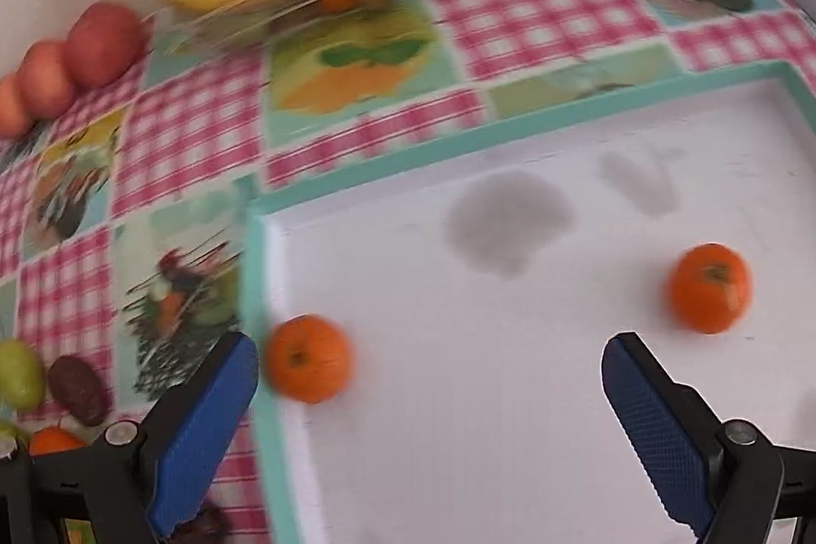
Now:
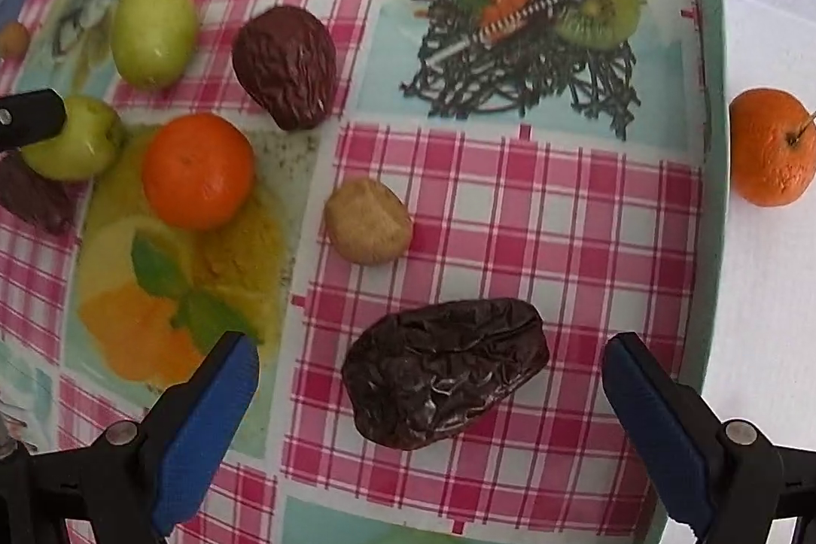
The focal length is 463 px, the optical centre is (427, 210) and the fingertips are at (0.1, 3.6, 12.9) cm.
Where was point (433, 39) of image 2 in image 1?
[142, 349]
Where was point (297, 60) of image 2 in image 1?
[73, 392]
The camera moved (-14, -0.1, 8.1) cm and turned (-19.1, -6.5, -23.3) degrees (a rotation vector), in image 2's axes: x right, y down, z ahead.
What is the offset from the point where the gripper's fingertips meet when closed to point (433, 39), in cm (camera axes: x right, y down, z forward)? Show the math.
In image 1: (142, 349)
Lens distortion: too large to triangulate
Estimated depth ≈ 15.5 cm
Right of the camera ≈ 0.2 cm
Down from the camera ≈ -6.0 cm
From the fingertips = (right, down, depth) − fingertips = (0.2, -6.0, 15.5) − (0.1, 3.6, 12.9) = (0.1, -9.6, 2.6) cm
Would closing now pinch that exact spot? no
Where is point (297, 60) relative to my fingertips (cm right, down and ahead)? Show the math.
In image 1: (73, 392)
Lens distortion: too large to triangulate
Estimated depth ≈ 13.3 cm
Right of the camera ≈ -4.0 cm
Down from the camera ≈ -4.6 cm
From the fingertips = (right, down, depth) − fingertips = (-4.0, -4.6, 13.3) − (0.1, 3.6, 12.9) = (-4.1, -8.2, 0.4) cm
Would closing now pinch that exact spot? no
